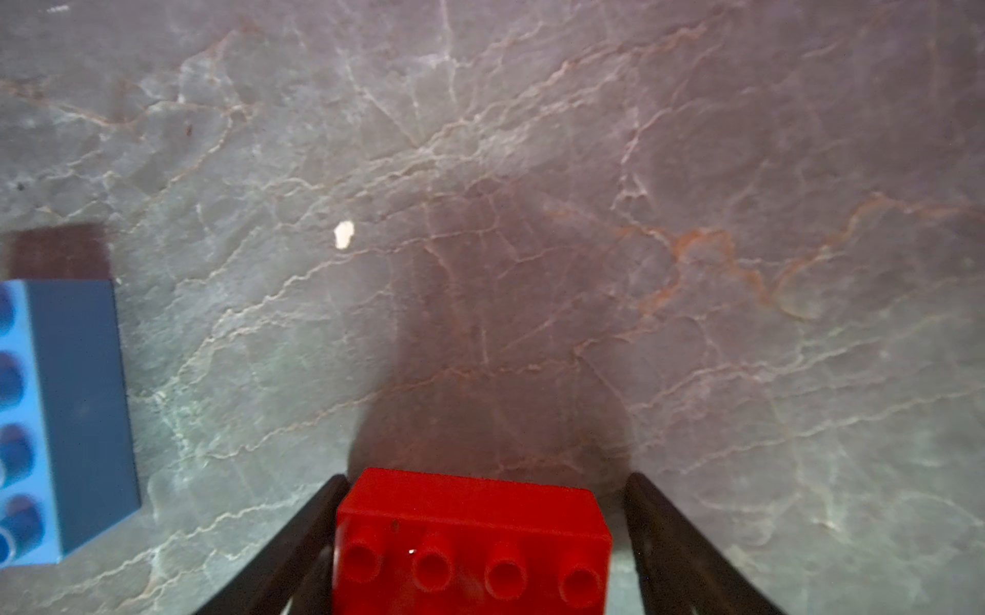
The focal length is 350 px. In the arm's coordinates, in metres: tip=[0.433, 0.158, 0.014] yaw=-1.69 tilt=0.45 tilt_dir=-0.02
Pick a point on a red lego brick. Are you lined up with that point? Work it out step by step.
Red lego brick: pixel (472, 537)
Where the gripper would land: (488, 497)
Error right in the picture ≈ -0.002 m
Error up in the picture ≈ 0.003 m
Picture right, in the arm's axes = (cos(yaw), sin(yaw)) = (cos(-1.69), sin(-1.69)) = (-0.119, -0.993)
Picture up, in the arm's axes = (-sin(yaw), cos(yaw)) = (0.993, -0.119)
Move = error right × picture right + error up × picture up = -0.002 × (-0.119, -0.993) + 0.003 × (0.993, -0.119) = (0.003, 0.002) m
Target = tip + move = (0.433, 0.158) + (0.003, 0.002) = (0.436, 0.160) m
Distance to move = √(0.003² + 0.002²) = 0.004 m
Lined up (within 0.02 m)? 0.004 < 0.02, so yes
